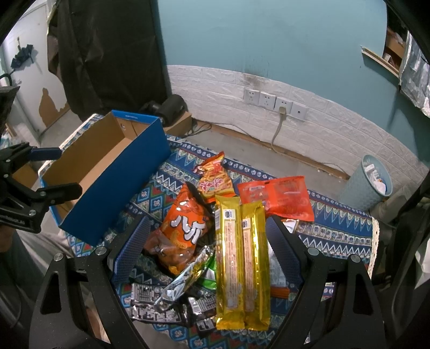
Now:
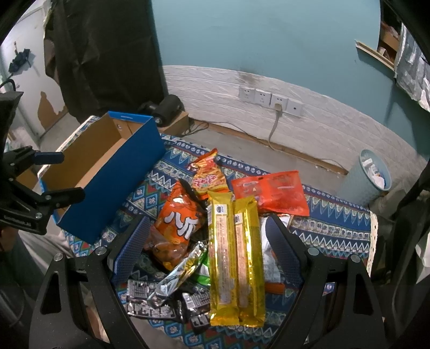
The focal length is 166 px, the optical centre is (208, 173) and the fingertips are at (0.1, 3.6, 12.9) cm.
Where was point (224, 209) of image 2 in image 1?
[232, 214]
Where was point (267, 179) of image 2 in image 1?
[273, 184]
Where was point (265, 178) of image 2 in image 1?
[271, 183]
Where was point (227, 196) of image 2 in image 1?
[235, 201]
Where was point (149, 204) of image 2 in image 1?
[154, 206]
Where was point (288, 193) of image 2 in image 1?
[294, 199]
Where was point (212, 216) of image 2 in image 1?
[220, 221]
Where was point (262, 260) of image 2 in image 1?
[269, 265]
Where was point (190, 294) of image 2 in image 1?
[196, 298]
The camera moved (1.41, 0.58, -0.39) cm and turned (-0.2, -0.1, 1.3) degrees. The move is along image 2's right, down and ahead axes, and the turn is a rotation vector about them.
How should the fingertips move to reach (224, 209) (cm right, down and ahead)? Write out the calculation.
In image 1: (232, 214)
Lens distortion: small
Corrected for the turn = (232, 214) rotated by (0.2, 0.1, -1.3) degrees = (233, 213)
Parallax in x = 233 − 224 = 9 px, too small to triangulate
Estimated depth ≈ 25.3 cm
Right of the camera = (x − centre x) × depth / focal length = (224 − 208) × 25.3 / 166 = 2.4 cm
Down from the camera = (y − centre y) × depth / focal length = (209 − 173) × 25.3 / 166 = 5.5 cm
Offset = (right, down, depth) − fingertips = (2.4, 5.5, 25.3) − (0.1, 3.6, 12.9) = (2.3, 1.9, 12.4) cm
Is that point where the fingertips would close? no
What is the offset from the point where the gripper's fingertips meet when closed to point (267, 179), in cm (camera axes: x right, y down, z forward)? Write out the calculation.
In image 1: (273, 184)
Lens distortion: small
Corrected for the turn = (273, 184) rotated by (0.2, 0.1, -1.3) degrees = (274, 182)
Parallax in x = 274 − 267 = 7 px, too small to triangulate
Estimated depth ≈ 32.9 cm
Right of the camera ≈ 12.3 cm
Down from the camera ≈ 1.2 cm
Offset = (right, down, depth) − fingertips = (12.3, 1.2, 32.9) − (0.1, 3.6, 12.9) = (12.2, -2.4, 20.0) cm
Is that point where the fingertips would close? no
